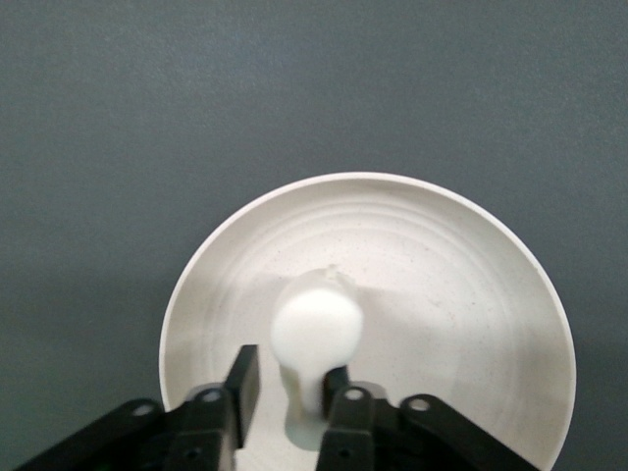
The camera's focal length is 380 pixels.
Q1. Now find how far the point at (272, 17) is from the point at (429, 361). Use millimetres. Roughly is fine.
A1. about 196 mm

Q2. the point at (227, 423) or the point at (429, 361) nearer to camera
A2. the point at (227, 423)

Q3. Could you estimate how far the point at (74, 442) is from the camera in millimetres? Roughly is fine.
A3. about 96 mm

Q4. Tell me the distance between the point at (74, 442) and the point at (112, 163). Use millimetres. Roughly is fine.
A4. about 155 mm

